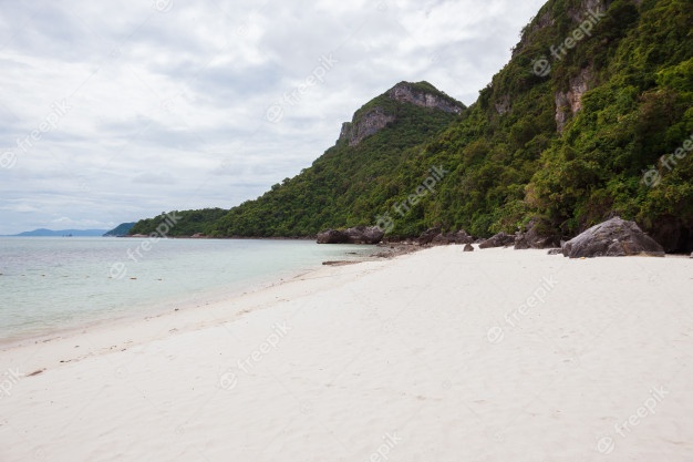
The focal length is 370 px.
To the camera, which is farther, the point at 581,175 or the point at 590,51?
the point at 590,51

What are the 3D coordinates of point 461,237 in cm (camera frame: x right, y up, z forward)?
(1678, -97, 5381)

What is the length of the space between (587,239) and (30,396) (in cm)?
2140

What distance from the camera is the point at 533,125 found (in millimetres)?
57312

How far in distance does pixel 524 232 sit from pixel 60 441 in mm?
35576

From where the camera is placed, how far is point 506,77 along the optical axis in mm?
71812

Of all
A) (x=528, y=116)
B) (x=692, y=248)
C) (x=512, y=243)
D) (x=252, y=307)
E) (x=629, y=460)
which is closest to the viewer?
(x=629, y=460)

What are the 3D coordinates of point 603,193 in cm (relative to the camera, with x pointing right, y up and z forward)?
(1598, 234, 2281)

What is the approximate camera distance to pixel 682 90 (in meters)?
22.4

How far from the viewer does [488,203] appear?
56.1 meters

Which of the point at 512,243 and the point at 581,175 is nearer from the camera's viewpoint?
the point at 581,175

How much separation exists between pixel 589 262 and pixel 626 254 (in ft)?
7.86

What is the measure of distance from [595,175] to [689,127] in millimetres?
4982

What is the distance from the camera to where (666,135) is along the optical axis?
21.0m

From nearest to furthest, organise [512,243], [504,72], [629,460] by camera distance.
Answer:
[629,460] → [512,243] → [504,72]

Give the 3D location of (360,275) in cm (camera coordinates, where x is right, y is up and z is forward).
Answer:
(78, -251, 2083)

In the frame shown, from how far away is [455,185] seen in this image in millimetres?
68250

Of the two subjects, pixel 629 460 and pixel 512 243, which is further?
pixel 512 243

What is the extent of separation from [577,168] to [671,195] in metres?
6.34

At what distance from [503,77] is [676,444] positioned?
81435 mm

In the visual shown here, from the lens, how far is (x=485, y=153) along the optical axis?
68.0m

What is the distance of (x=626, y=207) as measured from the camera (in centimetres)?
2084

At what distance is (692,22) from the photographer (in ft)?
90.5
